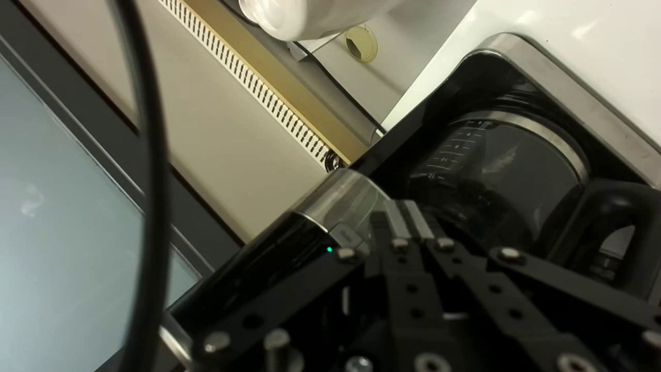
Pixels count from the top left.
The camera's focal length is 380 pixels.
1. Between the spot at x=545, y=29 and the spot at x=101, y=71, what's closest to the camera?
spot at x=545, y=29
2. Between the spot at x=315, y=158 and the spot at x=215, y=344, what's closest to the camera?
spot at x=215, y=344
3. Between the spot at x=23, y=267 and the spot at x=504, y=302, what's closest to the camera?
spot at x=504, y=302
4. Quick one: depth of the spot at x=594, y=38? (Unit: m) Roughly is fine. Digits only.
0.28
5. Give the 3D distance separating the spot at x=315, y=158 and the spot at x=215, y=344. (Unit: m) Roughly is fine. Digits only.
0.58
